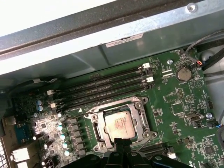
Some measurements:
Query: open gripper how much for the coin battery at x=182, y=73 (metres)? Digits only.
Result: 0.023
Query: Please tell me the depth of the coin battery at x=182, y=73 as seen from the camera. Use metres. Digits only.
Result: 0.205
